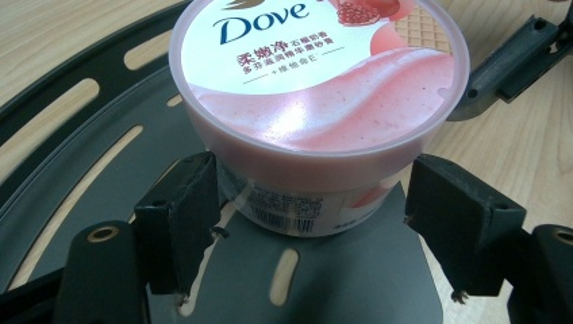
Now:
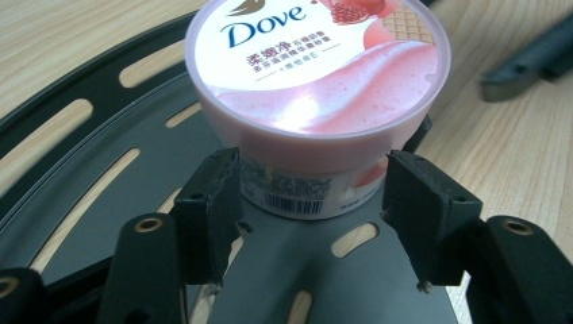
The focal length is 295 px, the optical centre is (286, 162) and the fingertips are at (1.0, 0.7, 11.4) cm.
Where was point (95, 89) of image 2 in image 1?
[101, 70]
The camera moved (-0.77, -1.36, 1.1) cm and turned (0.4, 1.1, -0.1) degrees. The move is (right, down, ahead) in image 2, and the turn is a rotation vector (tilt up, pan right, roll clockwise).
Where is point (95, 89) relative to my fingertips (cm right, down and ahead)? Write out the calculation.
In image 1: (101, 70)
Lens distortion: small
Corrected for the turn = (101, 70) rotated by (-0.4, -1.1, 0.1) degrees = (94, 71)
Disparity in y = 71 - 89 = -18 px
Pixels from centre = 71 - 162 = -91 px
Depth = (focal length · move down - pixels from centre · move ahead) / disparity = (295 · (-1.36) - (-91) · 1.1) / (-18) = (-401.2 - (-100.1)) / (-18) = -301.1 / (-18) = 16.7 cm
Right of the camera ≈ -11.0 cm
Down from the camera ≈ -4.2 cm
From the fingertips = (right, down, depth) - fingertips = (-11.0, -4.2, 16.7) - (1.0, 0.7, 11.4) = (-12.0, -4.9, 5.3) cm
If I closed now, would that point be between the fingertips? no
